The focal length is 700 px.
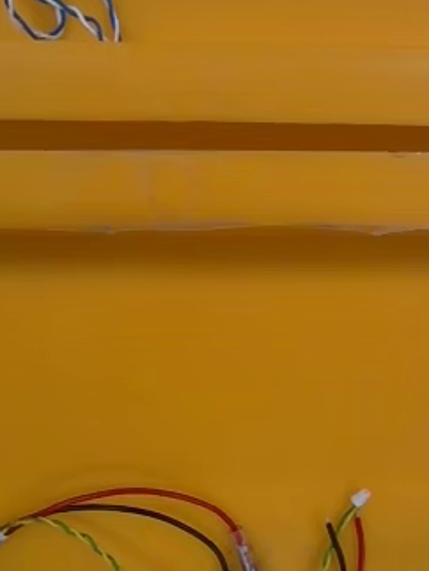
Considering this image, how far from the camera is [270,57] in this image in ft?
0.482

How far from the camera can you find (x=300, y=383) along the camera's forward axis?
8.62 inches

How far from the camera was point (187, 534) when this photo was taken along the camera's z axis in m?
0.223

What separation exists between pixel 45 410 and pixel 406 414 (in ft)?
0.378

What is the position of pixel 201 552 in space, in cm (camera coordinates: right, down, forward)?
(-0.5, 8.9, 22.4)

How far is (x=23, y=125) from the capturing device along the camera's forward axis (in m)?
0.147

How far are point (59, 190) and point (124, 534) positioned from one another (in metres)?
0.125

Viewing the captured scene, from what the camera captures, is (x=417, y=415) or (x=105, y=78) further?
(x=417, y=415)

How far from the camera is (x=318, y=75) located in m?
0.148

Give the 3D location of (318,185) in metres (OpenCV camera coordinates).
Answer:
(0.022, -0.020, 0.150)

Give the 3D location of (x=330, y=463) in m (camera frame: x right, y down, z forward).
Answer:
(0.038, 0.058, 0.222)

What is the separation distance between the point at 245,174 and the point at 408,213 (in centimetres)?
3.5

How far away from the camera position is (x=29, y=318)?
0.214 meters

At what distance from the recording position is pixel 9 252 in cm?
21.2

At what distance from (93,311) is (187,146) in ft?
0.268

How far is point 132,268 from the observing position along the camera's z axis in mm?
213

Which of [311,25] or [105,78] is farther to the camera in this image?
[311,25]

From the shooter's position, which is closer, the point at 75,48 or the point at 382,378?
the point at 75,48

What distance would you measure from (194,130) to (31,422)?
115 mm

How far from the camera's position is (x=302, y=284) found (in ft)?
0.707

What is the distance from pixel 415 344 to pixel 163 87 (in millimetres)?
118
